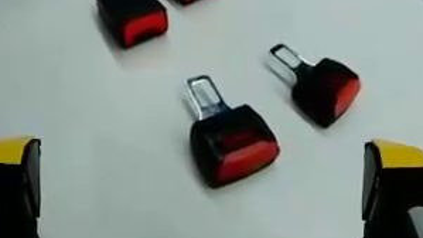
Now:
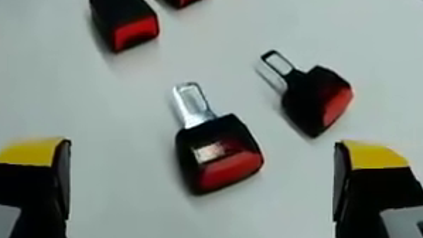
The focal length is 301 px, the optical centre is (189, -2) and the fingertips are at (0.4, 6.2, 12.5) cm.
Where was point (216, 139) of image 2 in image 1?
[232, 130]
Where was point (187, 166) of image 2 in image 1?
[203, 158]
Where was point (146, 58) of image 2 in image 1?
[155, 53]
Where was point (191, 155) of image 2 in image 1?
[208, 146]
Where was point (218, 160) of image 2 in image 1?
[235, 151]
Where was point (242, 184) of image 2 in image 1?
[258, 175]
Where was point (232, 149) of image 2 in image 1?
[248, 140]
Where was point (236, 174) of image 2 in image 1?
[253, 165]
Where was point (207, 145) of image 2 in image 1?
[223, 136]
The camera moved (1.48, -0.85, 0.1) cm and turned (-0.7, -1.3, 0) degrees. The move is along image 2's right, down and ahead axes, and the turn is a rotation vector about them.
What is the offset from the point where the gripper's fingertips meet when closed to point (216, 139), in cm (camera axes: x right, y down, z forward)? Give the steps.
Same point in image 1: (232, 130)
Lens distortion: large, but it mostly cancels out here
Without the rotation = (232, 130) rotated by (0.7, 1.3, 0) degrees = (239, 126)
Parallax in x = 239 - 216 = 23 px
Pixels from centre = 239 - 189 = 50 px
Depth = (focal length × move right - pixels from centre × move ahead) / parallax = (301 × 1.48 - 50 × 0.1) / 23 = (445.48 - 5) / 23 = 440.48 / 23 = 19.2 cm
Right of the camera ≈ 1.8 cm
Down from the camera ≈ 9.8 cm
Offset = (right, down, depth) - fingertips = (1.8, 9.8, 19.2) - (0.4, 6.2, 12.5) = (1.4, 3.6, 6.7) cm
If I closed now, would that point be between the fingertips? no
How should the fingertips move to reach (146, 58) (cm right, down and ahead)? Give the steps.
Same point in image 1: (155, 53)
Lens distortion: small
Without the rotation = (155, 53) rotated by (0.7, 1.3, 0) degrees = (162, 49)
Parallax in x = 162 - 146 = 16 px
Pixels from centre = 162 - 189 = -27 px
Depth = (focal length × move right - pixels from centre × move ahead) / parallax = (301 × 1.48 - (-27) × 0.1) / 16 = (445.48 - (-2.7)) / 16 = 448.18 / 16 = 28.0 cm
Right of the camera ≈ -4.1 cm
Down from the camera ≈ 5.7 cm
Offset = (right, down, depth) - fingertips = (-4.1, 5.7, 28.0) - (0.4, 6.2, 12.5) = (-4.5, -0.5, 15.5) cm
If I closed now, would that point be between the fingertips? no
